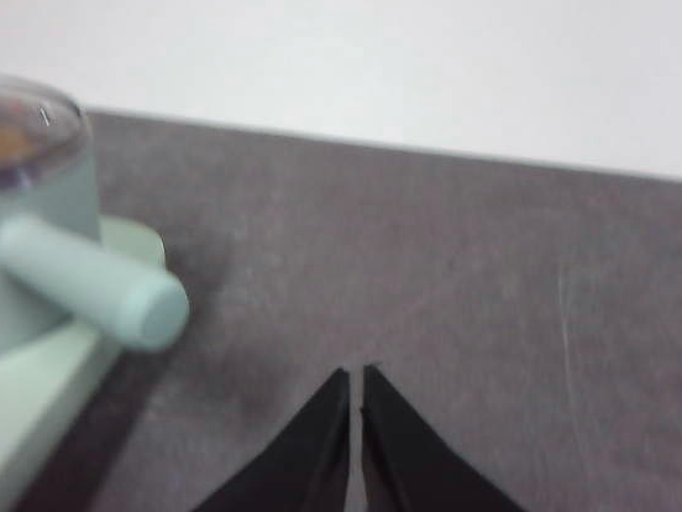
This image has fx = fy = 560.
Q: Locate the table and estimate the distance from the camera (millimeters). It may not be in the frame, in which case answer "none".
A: (467, 280), 455 mm
